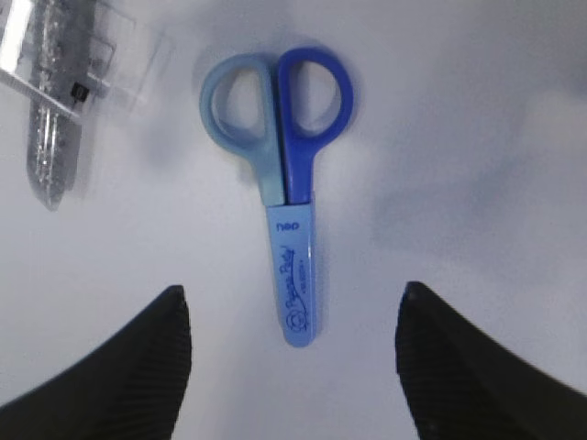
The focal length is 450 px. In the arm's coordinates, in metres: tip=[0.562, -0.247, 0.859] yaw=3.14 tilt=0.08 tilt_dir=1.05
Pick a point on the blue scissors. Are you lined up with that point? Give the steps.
Blue scissors: at (284, 197)
Where the gripper would land: (294, 199)
Error right in the image ≈ -0.004 m
Error up in the image ≈ 0.000 m
Image right, in the arm's axes = (cos(yaw), sin(yaw)) = (cos(3.14), sin(3.14)) = (-1.000, 0.002)
Image up, in the arm's axes = (-sin(yaw), cos(yaw)) = (-0.002, -1.000)
Move = error right × image right + error up × image up = -0.004 × (-1.000, 0.002) + 0.000 × (-0.002, -1.000) = (0.004, 0.000) m
Goal = tip + move = (0.562, -0.247) + (0.004, 0.000) = (0.566, -0.247) m
Length of the move = √(0.004² + 0.000²) = 0.004 m
Lined up (within 0.02 m)? 0.004 < 0.02, so yes
